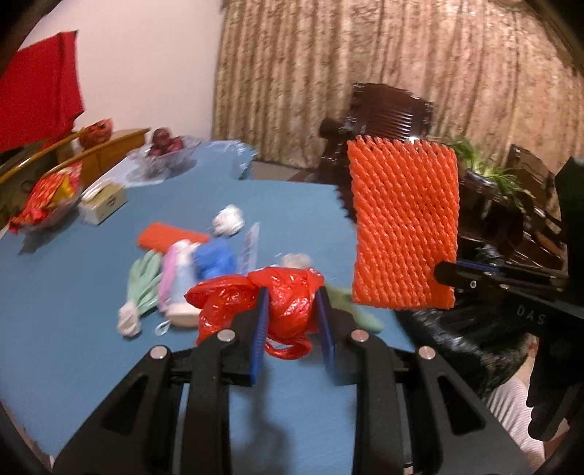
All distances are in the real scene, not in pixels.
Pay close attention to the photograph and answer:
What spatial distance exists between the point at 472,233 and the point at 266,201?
5.532ft

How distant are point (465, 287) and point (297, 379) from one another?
190mm

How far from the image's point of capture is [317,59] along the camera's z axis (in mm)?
1645

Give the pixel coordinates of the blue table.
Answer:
(73, 292)

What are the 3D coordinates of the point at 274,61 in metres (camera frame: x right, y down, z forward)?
(-0.188, -1.811, 1.753)

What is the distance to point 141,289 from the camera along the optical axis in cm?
25.4

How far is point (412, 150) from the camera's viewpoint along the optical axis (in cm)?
16.3

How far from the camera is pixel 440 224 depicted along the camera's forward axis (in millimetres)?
155

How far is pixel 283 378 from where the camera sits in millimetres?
211

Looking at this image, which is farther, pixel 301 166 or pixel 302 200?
pixel 301 166

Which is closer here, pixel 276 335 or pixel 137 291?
pixel 276 335

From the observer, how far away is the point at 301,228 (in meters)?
0.448

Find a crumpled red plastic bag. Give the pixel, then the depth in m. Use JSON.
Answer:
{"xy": [288, 303], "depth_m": 0.113}

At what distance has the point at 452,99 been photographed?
130.5 cm

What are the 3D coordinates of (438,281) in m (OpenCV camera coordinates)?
(0.116, 0.033, 0.149)

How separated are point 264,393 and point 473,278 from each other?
22.1cm

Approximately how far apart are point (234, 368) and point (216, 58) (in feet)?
9.593

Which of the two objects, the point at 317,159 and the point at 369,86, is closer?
the point at 369,86

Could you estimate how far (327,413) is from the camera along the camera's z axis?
0.179 m
